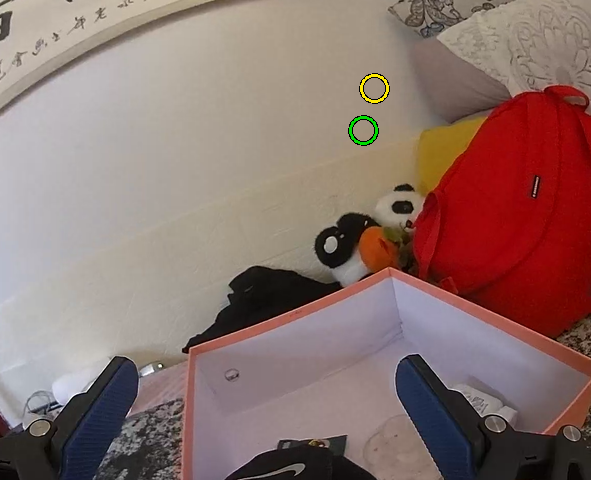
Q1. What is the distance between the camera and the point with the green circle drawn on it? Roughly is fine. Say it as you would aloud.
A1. seventy-five centimetres

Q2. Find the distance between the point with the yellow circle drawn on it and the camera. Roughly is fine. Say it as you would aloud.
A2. seventy-four centimetres

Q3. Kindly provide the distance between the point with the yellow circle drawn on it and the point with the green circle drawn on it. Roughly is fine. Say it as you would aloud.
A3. thirteen centimetres

